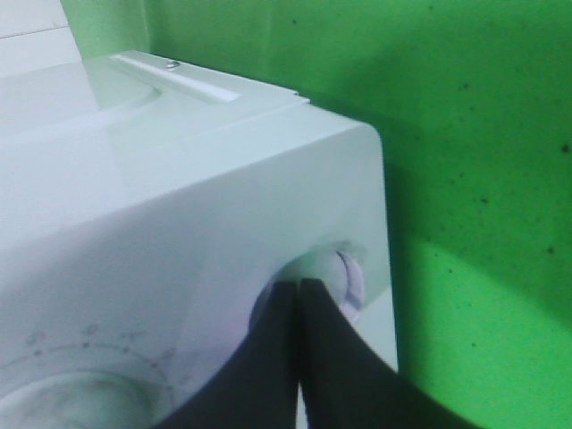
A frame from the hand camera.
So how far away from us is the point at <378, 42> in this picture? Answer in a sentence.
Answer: The point at <378, 42> sits about 0.124m away.
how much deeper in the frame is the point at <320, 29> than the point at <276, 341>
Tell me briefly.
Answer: About 0.059m further away.
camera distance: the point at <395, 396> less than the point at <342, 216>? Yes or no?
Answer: Yes
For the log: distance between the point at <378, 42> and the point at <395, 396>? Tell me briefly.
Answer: Close to 0.093m.
